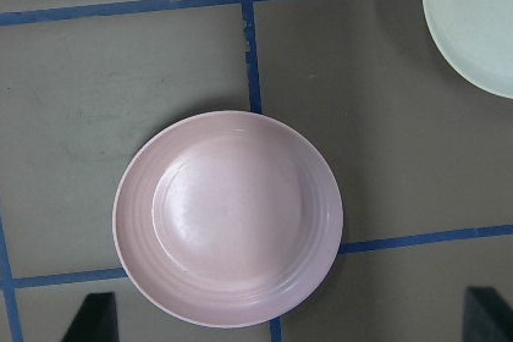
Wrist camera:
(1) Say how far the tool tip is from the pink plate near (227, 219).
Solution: 366 mm.
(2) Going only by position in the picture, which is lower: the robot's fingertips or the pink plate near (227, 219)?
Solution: The robot's fingertips.
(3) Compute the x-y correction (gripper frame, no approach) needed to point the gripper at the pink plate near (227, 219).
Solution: Left 27 mm; down 91 mm.
